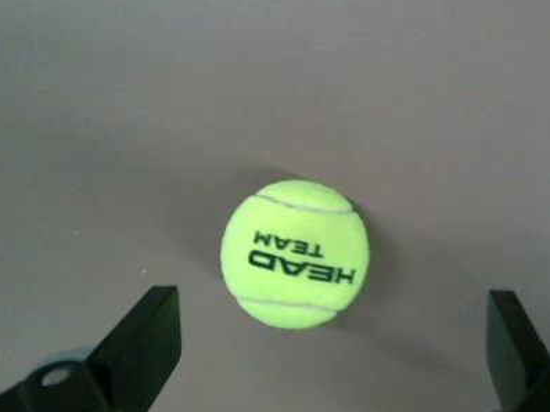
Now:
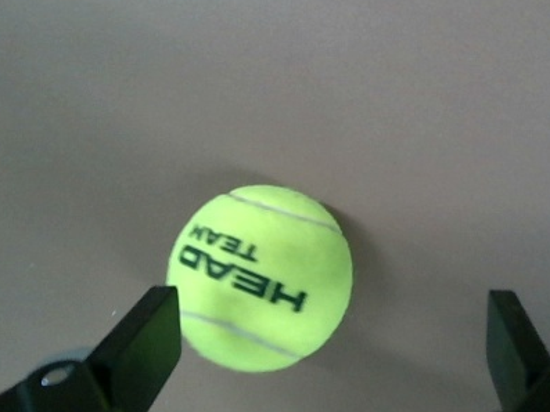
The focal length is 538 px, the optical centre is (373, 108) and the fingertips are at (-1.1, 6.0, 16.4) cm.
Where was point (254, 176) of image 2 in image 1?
[278, 171]
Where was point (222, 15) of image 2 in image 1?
[237, 28]
